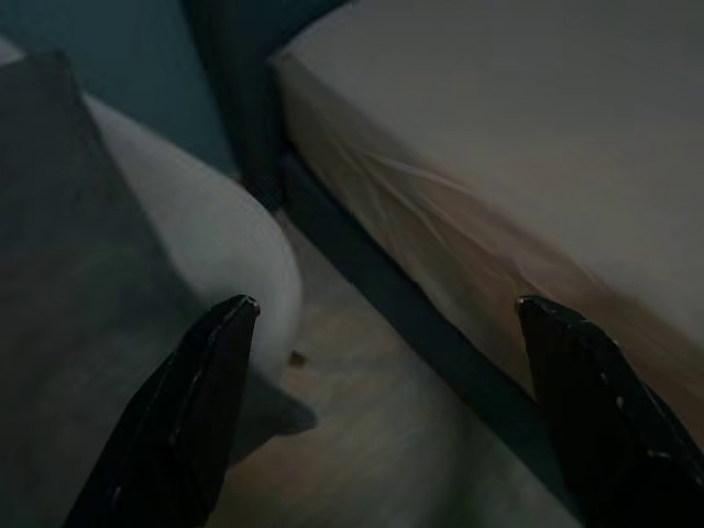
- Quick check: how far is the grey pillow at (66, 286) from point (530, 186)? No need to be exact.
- Looks like 40 cm.
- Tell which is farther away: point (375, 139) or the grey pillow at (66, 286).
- It's point (375, 139).
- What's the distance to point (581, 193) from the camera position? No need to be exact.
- Roughly 42 cm.
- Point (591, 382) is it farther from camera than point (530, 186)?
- No
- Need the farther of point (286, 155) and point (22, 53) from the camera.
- Point (286, 155) is the farther one.
